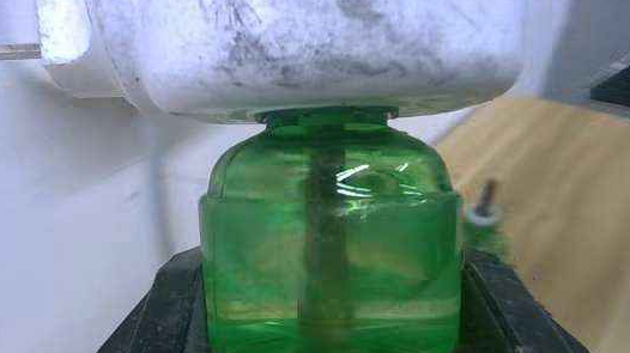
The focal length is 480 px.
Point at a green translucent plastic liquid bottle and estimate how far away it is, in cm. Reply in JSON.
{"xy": [329, 213], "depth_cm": 6.1}
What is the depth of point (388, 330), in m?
0.064
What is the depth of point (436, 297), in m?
0.067
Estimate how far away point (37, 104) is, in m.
0.178
